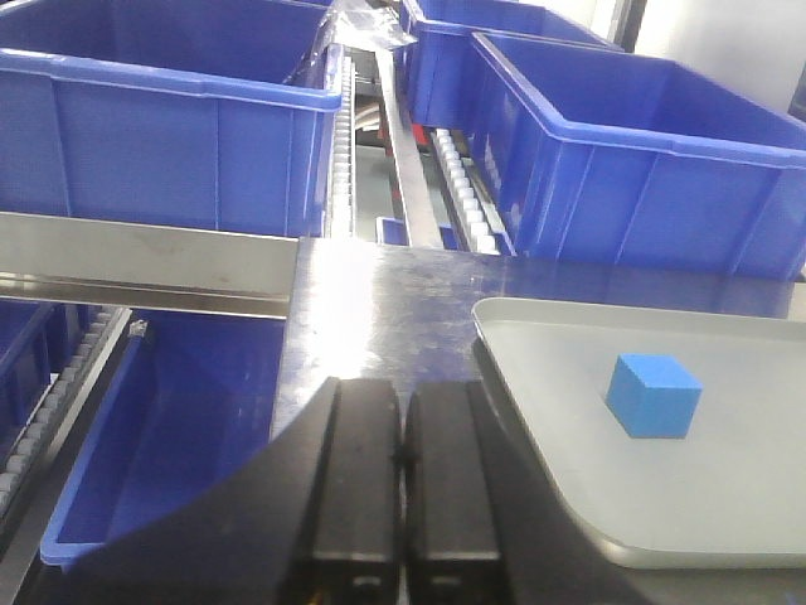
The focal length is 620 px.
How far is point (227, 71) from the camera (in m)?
0.915
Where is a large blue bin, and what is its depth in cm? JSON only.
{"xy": [617, 158], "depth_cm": 58.7}
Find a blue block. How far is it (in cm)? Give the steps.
Location: (652, 393)
Edges: (642, 437), (664, 355)
Size in pixels = sqrt((664 - 642)^2 + (437 - 355)^2) = 85 px
True size ≈ 5.1 cm
Distance from the camera = focal length * true size / size in pixels = 620 * 5.1 / 85 = 37.2 cm
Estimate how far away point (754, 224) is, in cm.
63.7
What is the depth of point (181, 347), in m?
1.331
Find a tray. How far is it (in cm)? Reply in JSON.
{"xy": [712, 498], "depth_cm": 32.6}
